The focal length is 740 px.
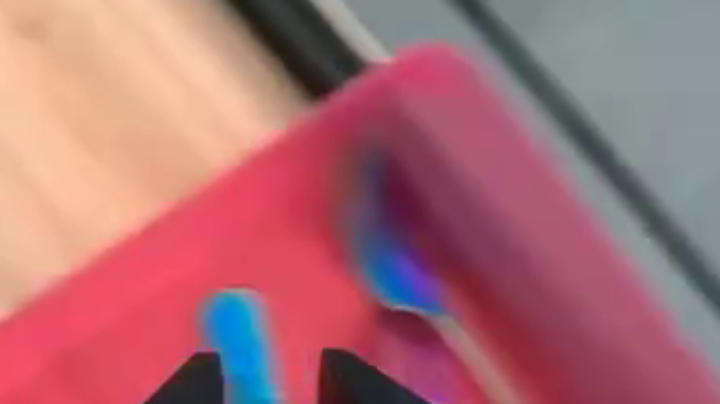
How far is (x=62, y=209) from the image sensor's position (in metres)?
0.22

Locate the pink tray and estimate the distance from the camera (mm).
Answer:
[101,339], 214 mm

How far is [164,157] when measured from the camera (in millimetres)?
244

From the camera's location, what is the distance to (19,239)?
21.2 cm

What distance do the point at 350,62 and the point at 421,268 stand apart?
7.8cm

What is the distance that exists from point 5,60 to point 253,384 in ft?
0.44

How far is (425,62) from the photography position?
0.730 feet

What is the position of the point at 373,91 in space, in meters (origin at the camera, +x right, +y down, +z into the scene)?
(0.003, -0.031, 0.215)

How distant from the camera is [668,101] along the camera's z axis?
5.588 feet

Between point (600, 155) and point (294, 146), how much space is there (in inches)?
56.46

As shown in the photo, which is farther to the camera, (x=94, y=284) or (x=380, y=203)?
(x=380, y=203)

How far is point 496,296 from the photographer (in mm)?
269

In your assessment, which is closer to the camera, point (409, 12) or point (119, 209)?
point (119, 209)

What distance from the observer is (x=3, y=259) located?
0.682ft

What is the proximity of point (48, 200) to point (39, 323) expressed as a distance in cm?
4.0

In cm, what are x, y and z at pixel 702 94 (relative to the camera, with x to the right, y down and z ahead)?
(71.1, -22.4, 175.9)

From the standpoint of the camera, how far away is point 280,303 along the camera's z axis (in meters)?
0.25

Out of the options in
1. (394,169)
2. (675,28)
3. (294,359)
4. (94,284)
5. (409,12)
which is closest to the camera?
(94,284)
